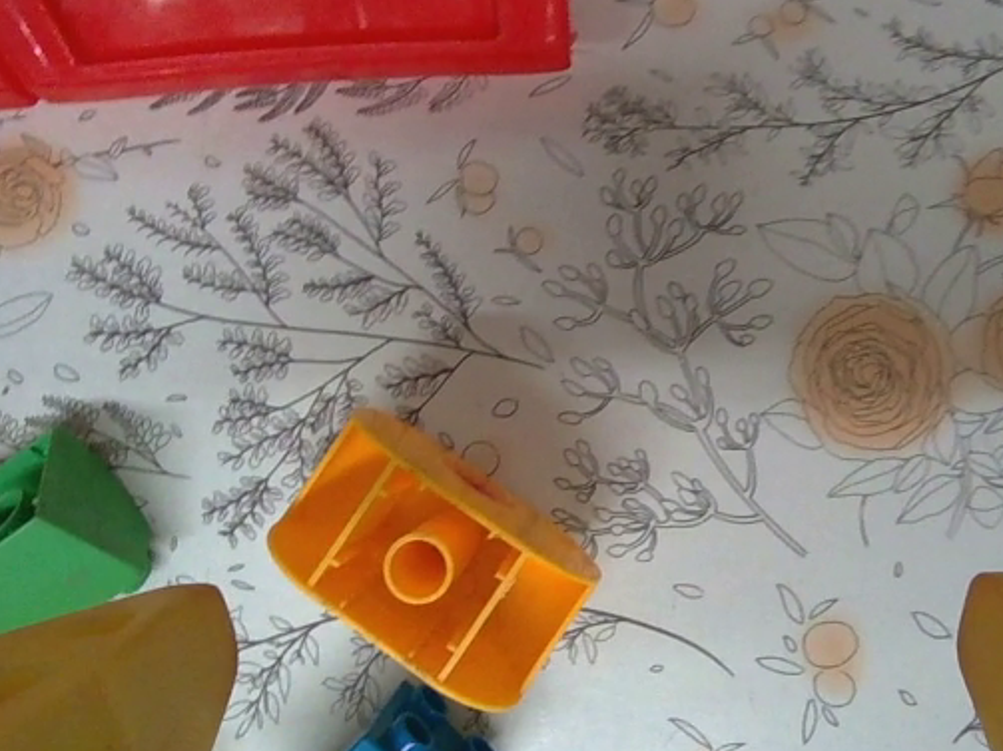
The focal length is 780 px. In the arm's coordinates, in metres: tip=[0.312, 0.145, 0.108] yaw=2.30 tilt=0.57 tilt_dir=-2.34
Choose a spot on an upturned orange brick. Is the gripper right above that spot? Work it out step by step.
Upturned orange brick: pixel (429, 562)
Going straight down, the gripper lands at: (611, 519)
Gap right in the image: about -0.035 m
Gap up in the image: about -0.003 m
Image right, in the arm's axes = (cos(yaw), sin(yaw)) = (cos(2.30), sin(2.30)) = (-0.666, 0.746)
Image up, in the arm's axes = (-sin(yaw), cos(yaw)) = (-0.746, -0.666)
Move = gap right * image right + gap up * image up = -0.035 * (-0.666, 0.746) + (-0.003) * (-0.746, -0.666) = (0.026, -0.024) m
Goal = tip + move = (0.312, 0.145) + (0.026, -0.024) = (0.338, 0.121) m
Length of the move = sqrt(0.026^2 + (-0.024)^2) = 0.035 m
Lined up (within 0.02 m)? 0.035 >= 0.02, so no
